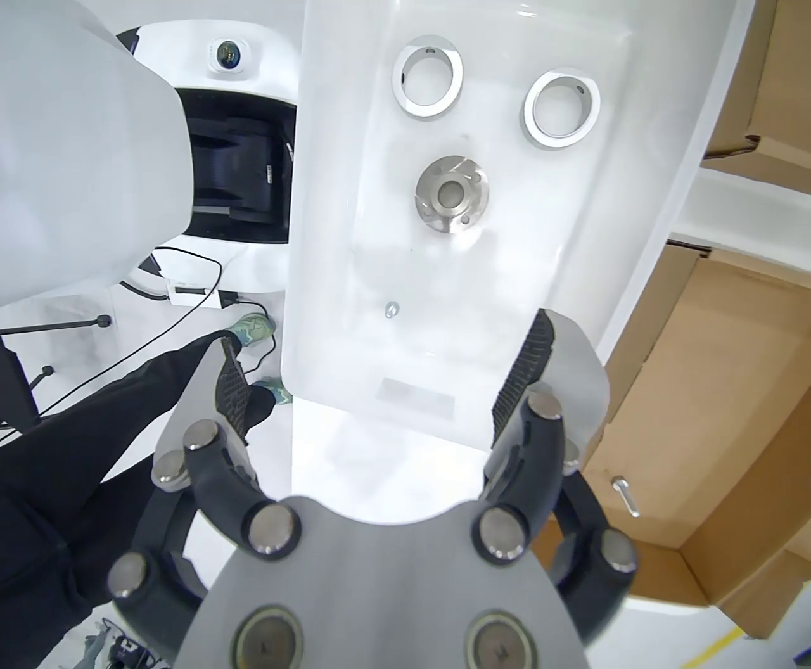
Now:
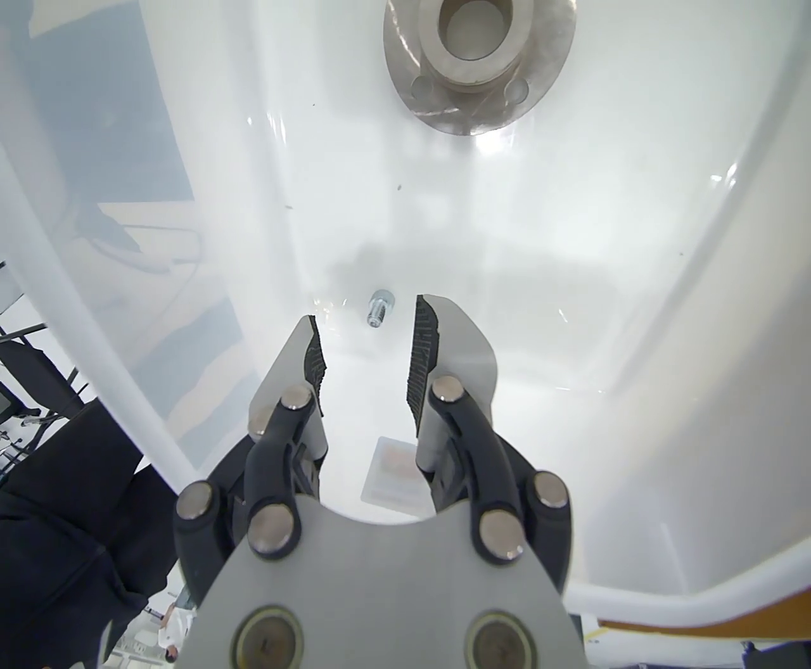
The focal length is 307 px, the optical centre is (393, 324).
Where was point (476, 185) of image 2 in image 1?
[447, 254]
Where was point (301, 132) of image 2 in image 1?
[368, 219]
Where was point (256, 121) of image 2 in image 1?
[347, 210]
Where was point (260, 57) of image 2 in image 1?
[357, 185]
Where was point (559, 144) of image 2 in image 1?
[484, 242]
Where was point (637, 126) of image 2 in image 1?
[517, 238]
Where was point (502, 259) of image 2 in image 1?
[458, 292]
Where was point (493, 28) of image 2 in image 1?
[458, 198]
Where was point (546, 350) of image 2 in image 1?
[481, 348]
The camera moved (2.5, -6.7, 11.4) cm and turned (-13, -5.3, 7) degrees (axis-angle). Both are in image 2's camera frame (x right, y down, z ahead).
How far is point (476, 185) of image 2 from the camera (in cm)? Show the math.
In image 1: (447, 254)
Lens distortion: small
Corrected for the turn = (447, 254) rotated by (13, 5.3, -7) degrees = (468, 164)
Shift in y = 164 − 185 = -21 px
Pixels from centre = 164 − 324 = -160 px
Depth = (focal length × move down − pixels from centre × move ahead) ÷ shift = (307 × (-6.7) − (-160) × 11.4) ÷ (-21) = (-2056.9 − (-1824)) ÷ (-21) = -232.9 ÷ (-21) = 11.1 cm
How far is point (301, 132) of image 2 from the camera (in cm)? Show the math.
In image 1: (368, 219)
Lens distortion: small
Corrected for the turn = (368, 219) rotated by (13, 5.3, -7) degrees = (377, 137)
Shift in x = 377 − 301 = 76 px
Pixels from centre = 377 − 393 = -16 px
Depth = (focal length × move right − pixels from centre × move ahead) ÷ shift = (307 × 2.5 − (-16) × 11.4) ÷ 76 = (767.5 − (-182.4)) ÷ 76 = 949.9 ÷ 76 = 12.5 cm
